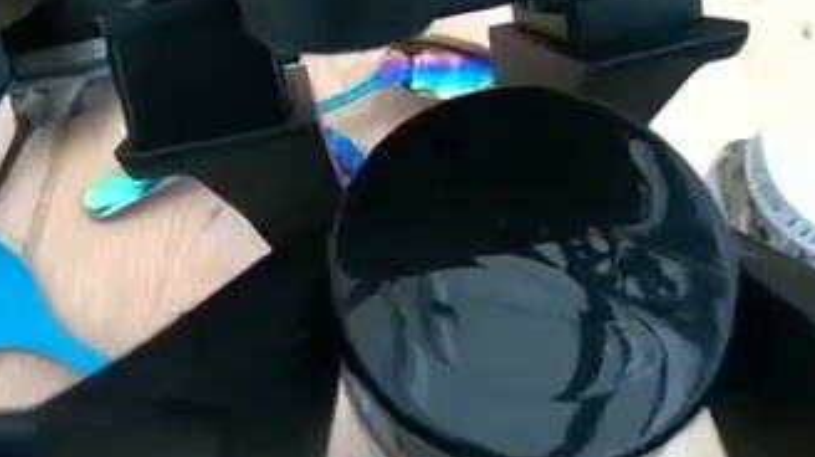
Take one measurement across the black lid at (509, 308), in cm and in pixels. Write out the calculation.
True size ≈ 4.3 cm
Opposite edges: (351, 381), (719, 213)
Size in the image = √((719 - 351)² + (381 - 213)²) = 405 px
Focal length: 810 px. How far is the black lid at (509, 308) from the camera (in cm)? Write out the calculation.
Depth = focal length × true size / size in the image = 810 × 4.3 / 405 = 8.6 cm
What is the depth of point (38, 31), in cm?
11.6
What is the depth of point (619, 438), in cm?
7.5
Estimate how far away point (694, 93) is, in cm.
34.7
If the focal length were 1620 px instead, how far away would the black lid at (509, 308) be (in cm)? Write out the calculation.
Depth = focal length × true size / size in the image = 1620 × 4.3 / 405 = 17.2 cm
